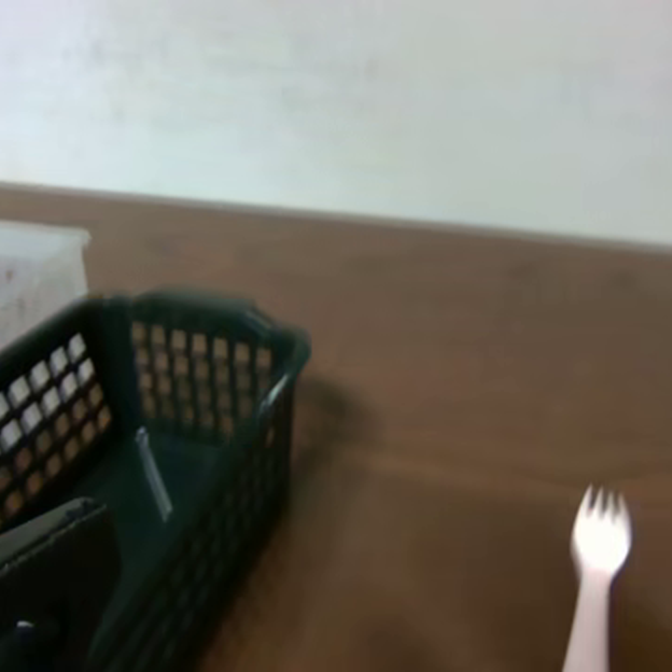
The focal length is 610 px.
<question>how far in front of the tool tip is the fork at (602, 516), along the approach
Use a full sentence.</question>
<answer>Moving straight along its axis, the tool tip reaches the level of the fork at (602, 516) after 0.166 m.</answer>
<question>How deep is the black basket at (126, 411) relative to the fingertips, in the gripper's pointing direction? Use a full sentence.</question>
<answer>Along the tool axis, the black basket at (126, 411) sits beyond the tool tip by 0.213 m.</answer>
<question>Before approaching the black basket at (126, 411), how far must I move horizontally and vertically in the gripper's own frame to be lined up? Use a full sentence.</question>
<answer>The alignment correction needed for the black basket at (126, 411) in the gripper's frame is 0.151 m left and 0.107 m down.</answer>
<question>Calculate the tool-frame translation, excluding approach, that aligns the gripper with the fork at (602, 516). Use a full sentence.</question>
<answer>The alignment correction needed for the fork at (602, 516) in the gripper's own frame is 0.102 m right and 0.138 m down.</answer>
